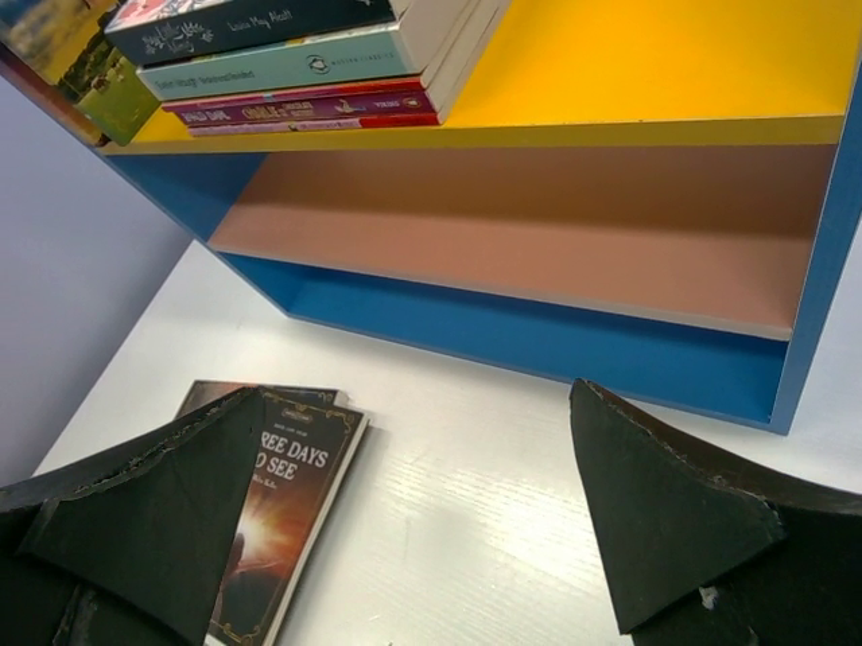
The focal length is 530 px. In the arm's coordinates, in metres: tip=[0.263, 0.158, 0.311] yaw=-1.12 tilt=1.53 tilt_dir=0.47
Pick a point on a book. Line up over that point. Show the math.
Book: pixel (399, 47)
Going straight down, the gripper lands at: (601, 590)
Gap right in the picture ≈ 0.007 m, after correcting for the viewing angle (in raw pixels, the point is left of the landing spot)
Gap up in the picture ≈ 0.138 m
Picture right, in the arm's axes = (cos(yaw), sin(yaw)) = (cos(-1.12), sin(-1.12)) = (0.436, -0.900)
Picture up, in the arm's axes = (-sin(yaw), cos(yaw)) = (0.900, 0.436)
Move = gap right · picture right + gap up · picture up = 0.007 · (0.436, -0.900) + 0.138 · (0.900, 0.436) = (0.127, 0.054) m
Goal = tip + move = (0.263, 0.158) + (0.127, 0.054) = (0.390, 0.212) m
Length of the move = √(0.127² + 0.054²) = 0.138 m
Lined up to begin with (within 0.02 m)? 0.138 ≥ 0.02, so no
